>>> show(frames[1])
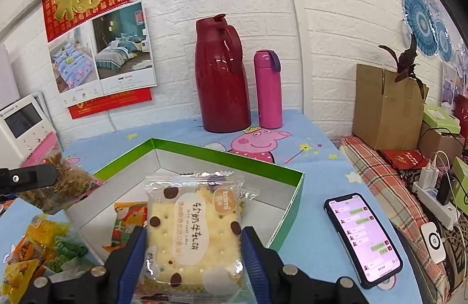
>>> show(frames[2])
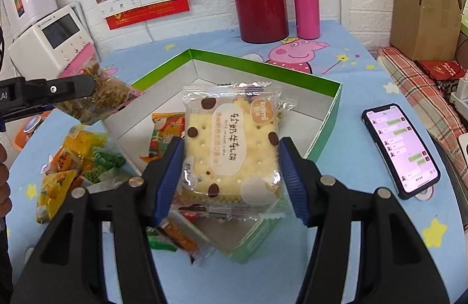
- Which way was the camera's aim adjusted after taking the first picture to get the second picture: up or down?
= down
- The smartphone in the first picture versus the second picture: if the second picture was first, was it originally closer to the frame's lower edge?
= no
